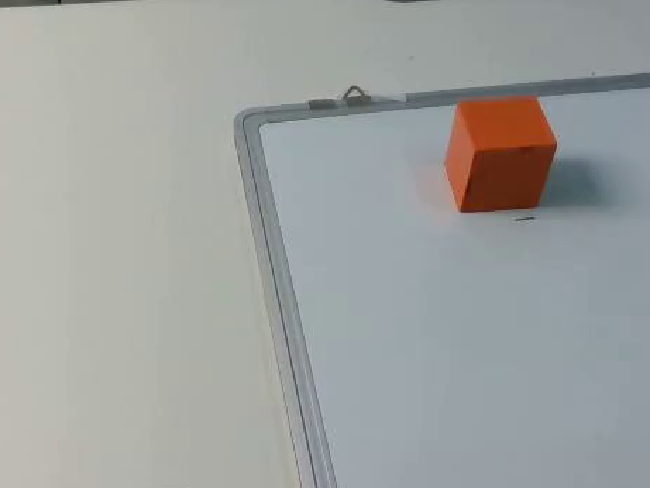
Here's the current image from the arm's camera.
Query: Panning which way, right or left, would be a mistake if you want the whiteboard located at column 497, row 356 centred in the shot?
Result: left
Query: Suppose two grippers wait at opposite side edges of the image. Which one, left or right, has the longer reach to the whiteboard located at column 497, row 356?
Result: left
